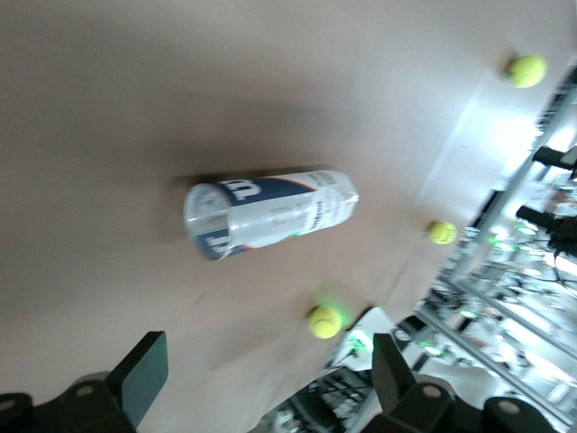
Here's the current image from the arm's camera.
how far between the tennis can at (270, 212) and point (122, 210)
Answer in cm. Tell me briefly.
roughly 13.2 centimeters
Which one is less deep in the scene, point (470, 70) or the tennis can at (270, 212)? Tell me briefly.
The tennis can at (270, 212) is nearer the lens.
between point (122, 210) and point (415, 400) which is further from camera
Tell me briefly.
That would be point (122, 210).
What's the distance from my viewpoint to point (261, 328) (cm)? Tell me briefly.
Looks like 60.6 centimeters.
